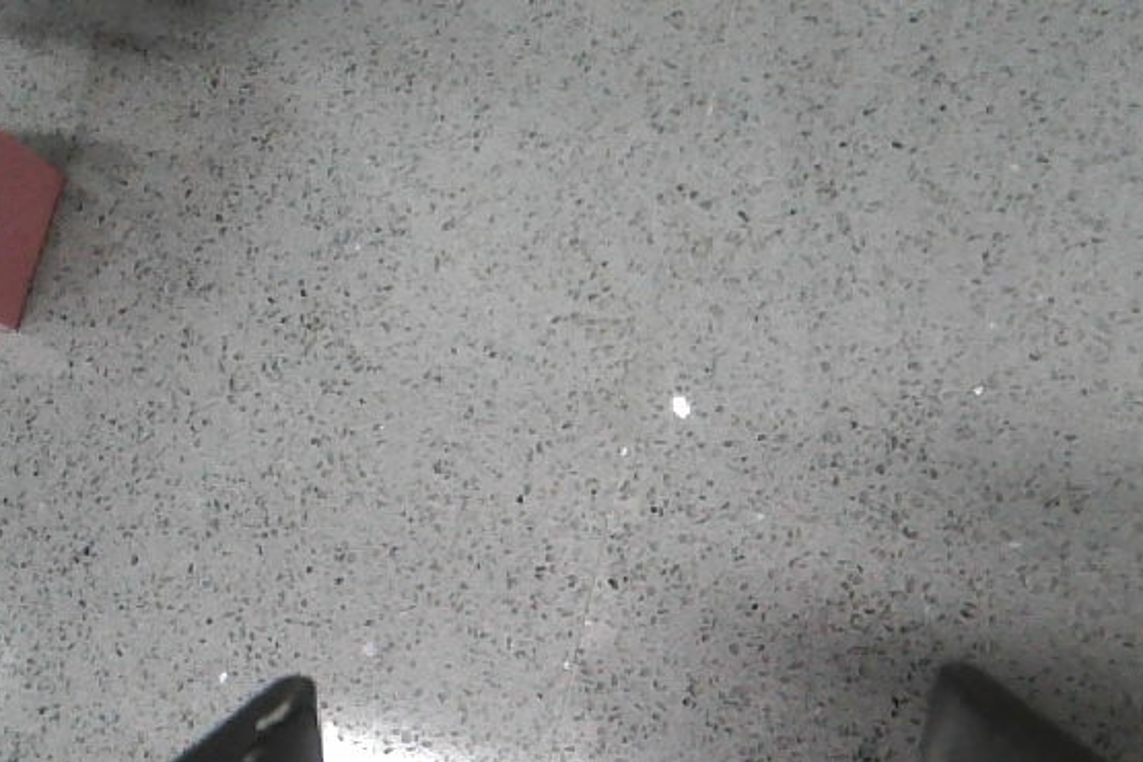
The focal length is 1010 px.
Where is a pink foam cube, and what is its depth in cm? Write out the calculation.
Position in the image: (15, 186)
Edges: (17, 141), (17, 326)
Size in pixels = 326 - 141 = 185 px
Real size ≈ 6.2 cm
Depth = focal length · real size / size in pixels = 1010 · 6.2 / 185 = 33.8 cm
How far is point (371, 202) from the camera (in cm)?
33.9
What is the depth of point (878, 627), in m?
0.275
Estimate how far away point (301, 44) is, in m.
0.359
